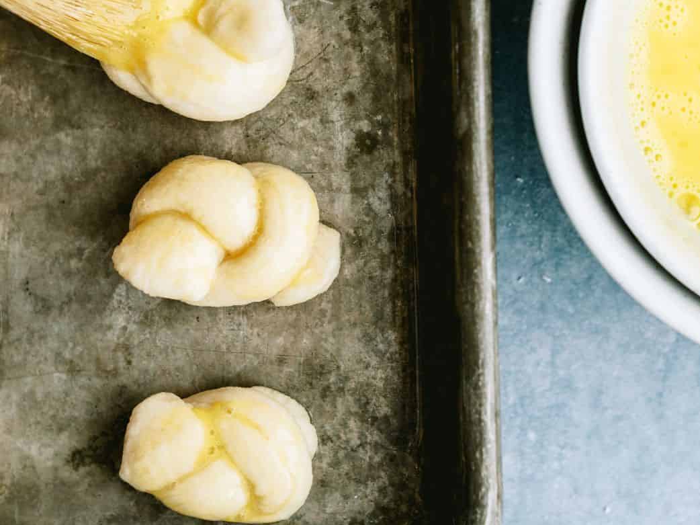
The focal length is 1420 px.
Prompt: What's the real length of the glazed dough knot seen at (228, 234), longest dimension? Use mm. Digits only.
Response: 63

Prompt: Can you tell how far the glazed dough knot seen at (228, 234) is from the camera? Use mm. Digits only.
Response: 426

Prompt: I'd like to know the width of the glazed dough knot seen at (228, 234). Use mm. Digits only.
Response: 42

